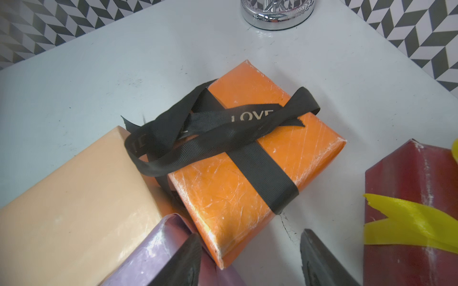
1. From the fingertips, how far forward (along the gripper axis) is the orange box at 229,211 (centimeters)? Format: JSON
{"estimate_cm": 2.3}
